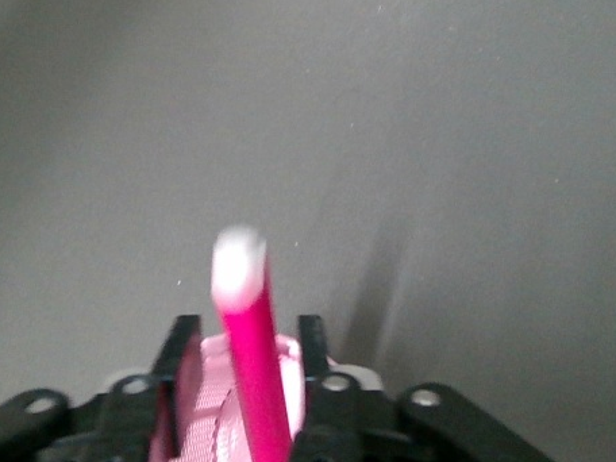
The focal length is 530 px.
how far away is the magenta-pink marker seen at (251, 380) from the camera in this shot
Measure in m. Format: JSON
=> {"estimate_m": 0.125}
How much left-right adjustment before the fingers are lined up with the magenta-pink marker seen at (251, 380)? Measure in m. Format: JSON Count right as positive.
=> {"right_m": 0.003}
